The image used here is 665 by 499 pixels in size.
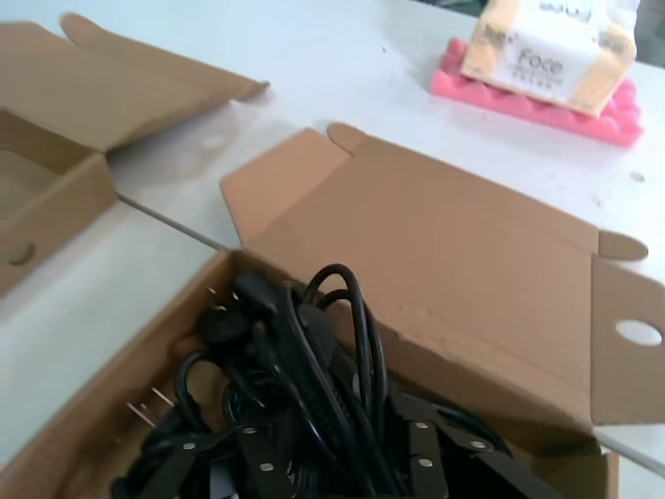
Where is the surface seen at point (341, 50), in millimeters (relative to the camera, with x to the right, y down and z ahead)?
(9, -271, 545)

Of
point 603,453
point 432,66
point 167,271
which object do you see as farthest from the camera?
point 432,66

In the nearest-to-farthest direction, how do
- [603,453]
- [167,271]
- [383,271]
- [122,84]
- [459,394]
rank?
[603,453], [459,394], [383,271], [167,271], [122,84]

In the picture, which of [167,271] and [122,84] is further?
[122,84]

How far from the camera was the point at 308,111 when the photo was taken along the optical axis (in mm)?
454

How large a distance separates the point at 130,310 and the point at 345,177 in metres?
0.202

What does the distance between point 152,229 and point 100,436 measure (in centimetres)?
17.1

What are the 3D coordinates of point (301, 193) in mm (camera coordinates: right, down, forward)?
(-26, -47, 330)

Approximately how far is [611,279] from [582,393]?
0.123 metres

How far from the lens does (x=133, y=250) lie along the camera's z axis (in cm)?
32.4

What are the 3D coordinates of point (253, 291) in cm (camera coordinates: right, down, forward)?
(-5.3, 2.6, 26.6)

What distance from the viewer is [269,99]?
46.4cm

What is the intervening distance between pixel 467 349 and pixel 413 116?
0.302 metres

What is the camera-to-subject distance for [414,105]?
47.2 centimetres

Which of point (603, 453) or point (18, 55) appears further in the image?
point (18, 55)

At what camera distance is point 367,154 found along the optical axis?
396 millimetres

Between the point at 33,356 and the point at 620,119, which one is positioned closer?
the point at 33,356

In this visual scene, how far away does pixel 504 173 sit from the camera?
1.336ft

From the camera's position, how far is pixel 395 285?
271 mm

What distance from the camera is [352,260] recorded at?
11.11 inches

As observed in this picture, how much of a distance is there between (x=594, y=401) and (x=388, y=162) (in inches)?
9.99

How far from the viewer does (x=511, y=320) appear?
10.35 inches

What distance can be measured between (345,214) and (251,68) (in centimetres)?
29.4
